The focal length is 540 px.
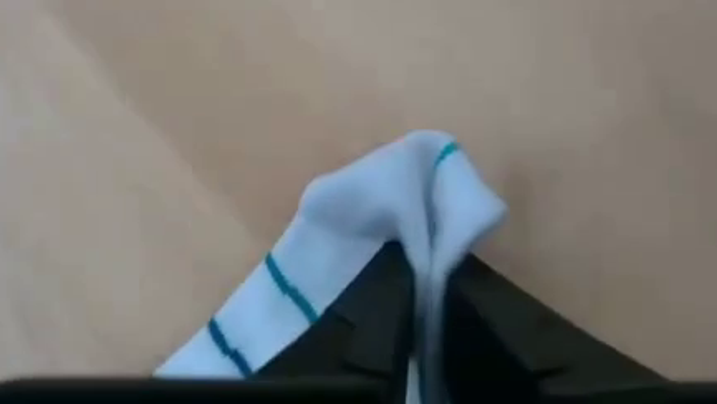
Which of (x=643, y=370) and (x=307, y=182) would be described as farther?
(x=307, y=182)

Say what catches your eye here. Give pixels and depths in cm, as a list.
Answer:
- striped sock [431, 216]: 10.4 cm

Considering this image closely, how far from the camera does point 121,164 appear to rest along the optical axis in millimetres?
140

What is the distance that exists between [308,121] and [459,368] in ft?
0.235

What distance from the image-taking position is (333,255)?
0.401 feet

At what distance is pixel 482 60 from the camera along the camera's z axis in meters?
0.128

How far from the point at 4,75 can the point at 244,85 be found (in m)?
0.067

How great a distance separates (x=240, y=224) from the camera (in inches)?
5.35

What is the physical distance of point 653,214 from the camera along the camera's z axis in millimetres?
123

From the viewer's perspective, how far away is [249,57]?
136 mm

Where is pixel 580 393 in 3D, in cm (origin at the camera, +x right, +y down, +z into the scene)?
(2.1, 1.8, 5.2)

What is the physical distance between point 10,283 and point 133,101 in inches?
2.27

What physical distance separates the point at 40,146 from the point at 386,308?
11.6 cm

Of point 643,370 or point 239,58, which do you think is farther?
point 239,58

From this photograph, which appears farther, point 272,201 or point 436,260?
point 272,201

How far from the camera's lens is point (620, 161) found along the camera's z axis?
124 mm

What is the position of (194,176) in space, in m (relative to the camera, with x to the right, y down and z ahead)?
(-0.042, -0.007, 0.138)

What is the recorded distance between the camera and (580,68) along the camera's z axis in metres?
0.125
